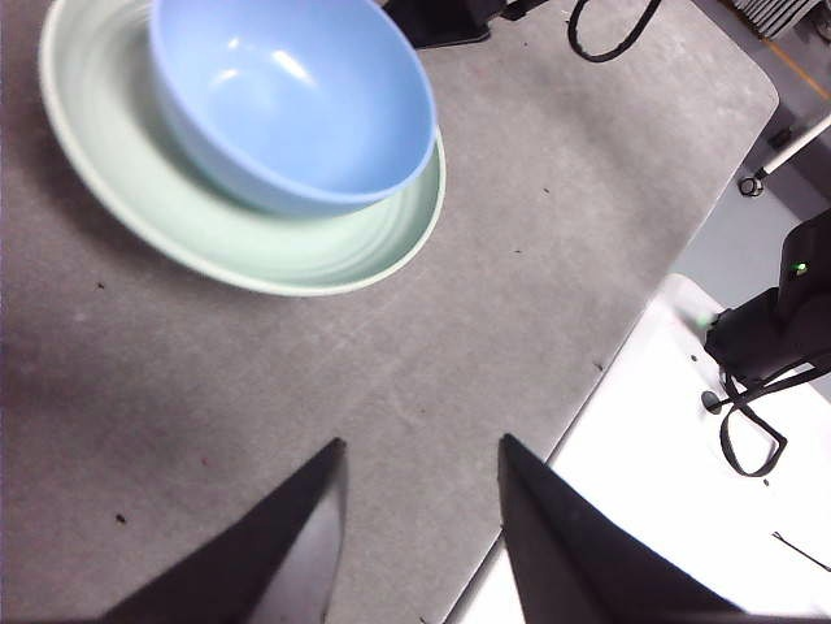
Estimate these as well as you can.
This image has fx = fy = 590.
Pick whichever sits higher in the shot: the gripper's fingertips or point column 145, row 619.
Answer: The gripper's fingertips.
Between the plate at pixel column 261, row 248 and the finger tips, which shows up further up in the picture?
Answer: The plate at pixel column 261, row 248.
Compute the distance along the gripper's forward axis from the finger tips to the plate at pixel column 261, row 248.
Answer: 233 mm.
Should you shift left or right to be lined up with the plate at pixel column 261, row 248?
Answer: Left.
